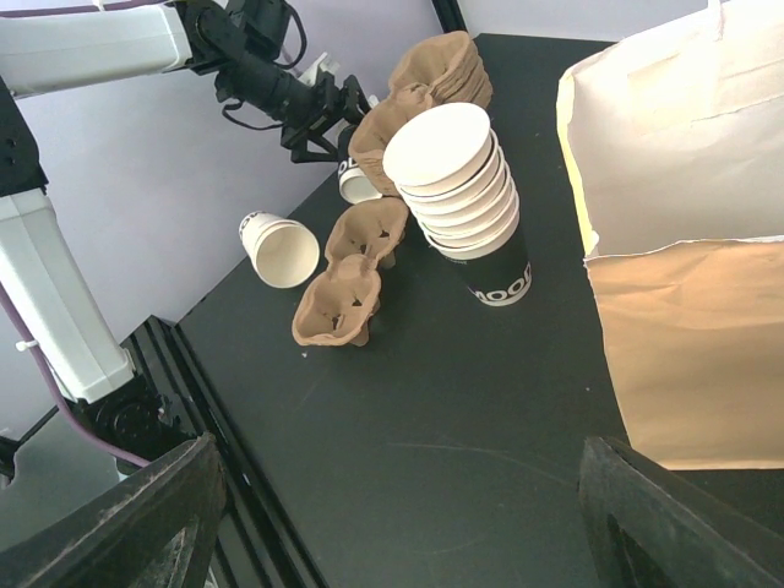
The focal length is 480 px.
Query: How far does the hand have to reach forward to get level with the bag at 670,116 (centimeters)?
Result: 18.6cm.
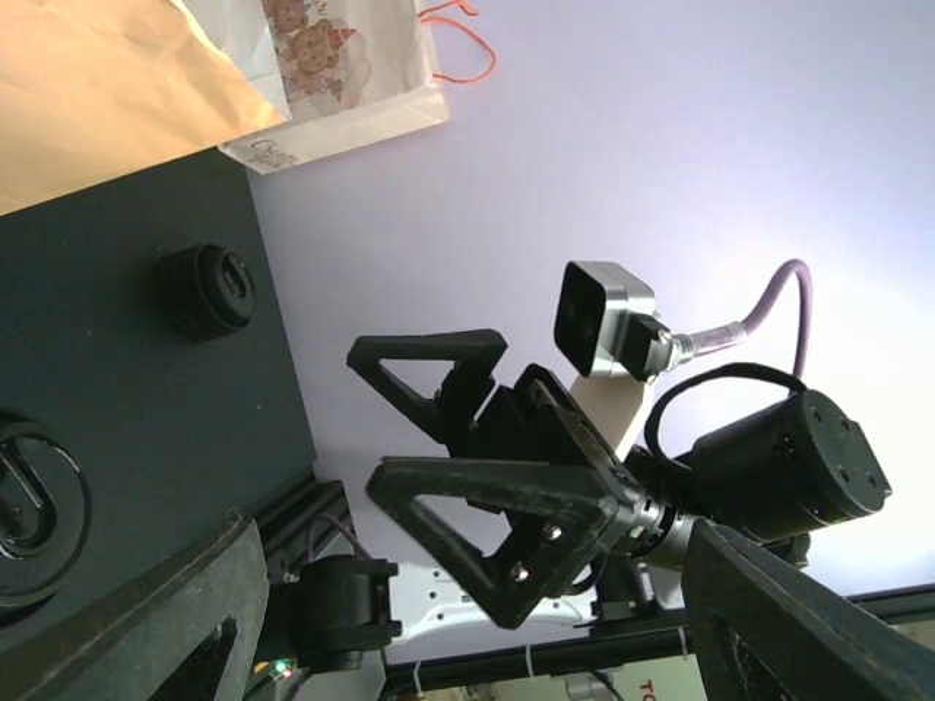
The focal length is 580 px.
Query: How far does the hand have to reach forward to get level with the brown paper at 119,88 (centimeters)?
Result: 9.3cm.
